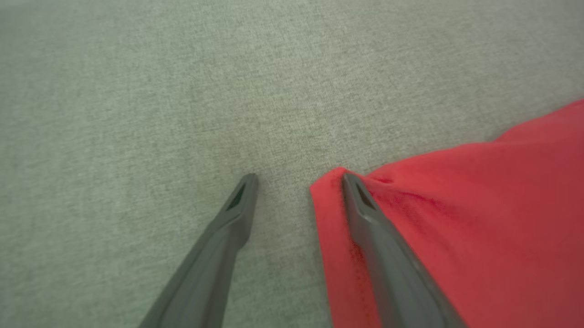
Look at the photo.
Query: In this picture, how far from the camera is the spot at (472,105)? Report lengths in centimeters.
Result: 11.3 centimeters.
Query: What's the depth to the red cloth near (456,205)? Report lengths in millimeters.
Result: 95 millimeters.
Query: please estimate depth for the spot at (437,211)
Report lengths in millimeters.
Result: 96 millimeters.
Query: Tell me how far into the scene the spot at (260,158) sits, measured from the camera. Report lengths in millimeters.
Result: 99 millimeters.
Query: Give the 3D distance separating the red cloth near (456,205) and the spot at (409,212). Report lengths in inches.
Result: 0.8 inches.
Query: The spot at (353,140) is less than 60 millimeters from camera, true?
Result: No.
